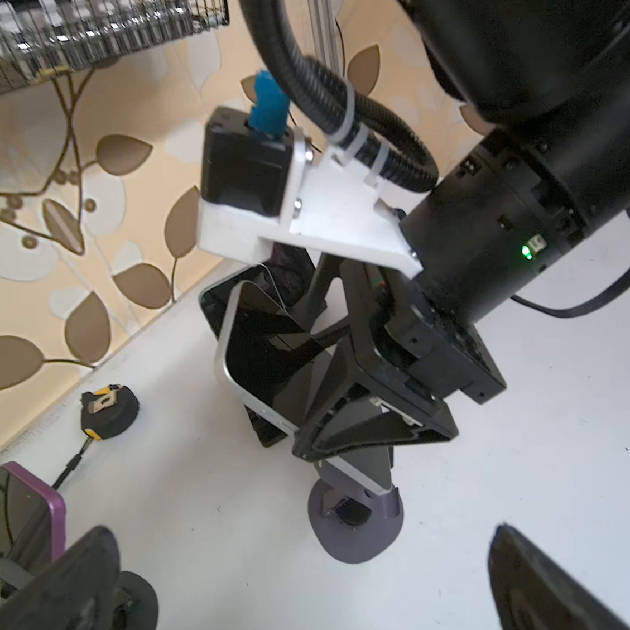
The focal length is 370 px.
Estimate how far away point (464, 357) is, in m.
0.145
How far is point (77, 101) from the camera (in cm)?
47.3
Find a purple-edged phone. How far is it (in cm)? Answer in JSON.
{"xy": [28, 500], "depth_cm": 23.5}
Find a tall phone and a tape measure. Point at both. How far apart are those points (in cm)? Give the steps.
Tall phone: pixel (274, 361), depth ≈ 20.4 cm
Tape measure: pixel (110, 405), depth ≈ 45.4 cm
Gap in the image plane ≈ 23.0 cm
Depth gap = 45.4 − 20.4 = 25.0 cm
Total distance = √(gap in the image plane² + depth gap²) = √(23.0² + 25.0²) = 34.0 cm
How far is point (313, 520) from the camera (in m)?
0.345
